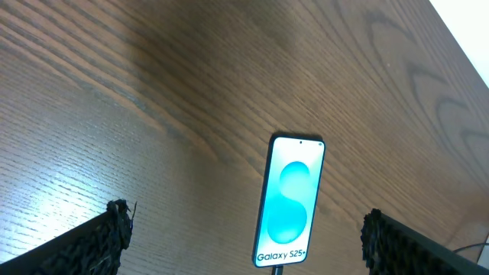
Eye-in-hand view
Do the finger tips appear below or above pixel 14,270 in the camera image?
The finger tips appear above pixel 14,270 in the camera image.

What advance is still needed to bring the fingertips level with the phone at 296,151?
18.2 cm in the pointing direction.

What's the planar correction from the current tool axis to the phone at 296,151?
You'd move 5.8 cm right and 6.9 cm down.

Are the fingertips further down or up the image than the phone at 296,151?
In the image, the fingertips appear further down.

